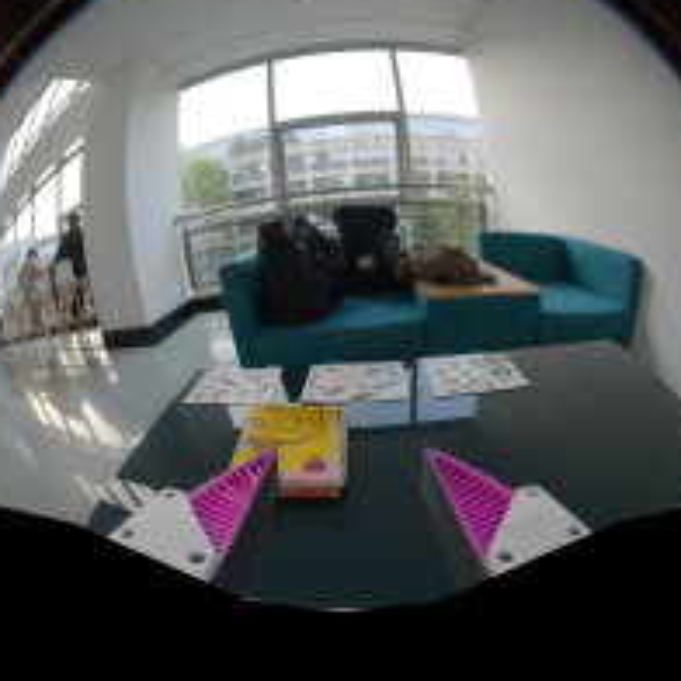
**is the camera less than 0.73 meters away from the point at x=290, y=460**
yes

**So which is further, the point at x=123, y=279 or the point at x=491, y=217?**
the point at x=491, y=217

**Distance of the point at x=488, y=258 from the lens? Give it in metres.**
about 1.46 meters

